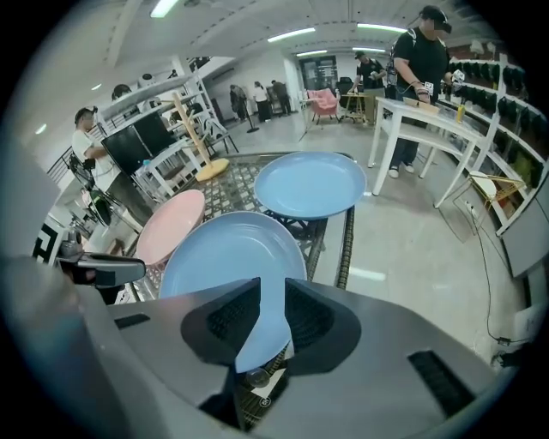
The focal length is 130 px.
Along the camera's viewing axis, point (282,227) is 0.20 m out.
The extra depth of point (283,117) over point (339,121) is 1.16 m.
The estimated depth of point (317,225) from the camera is 0.24 m.
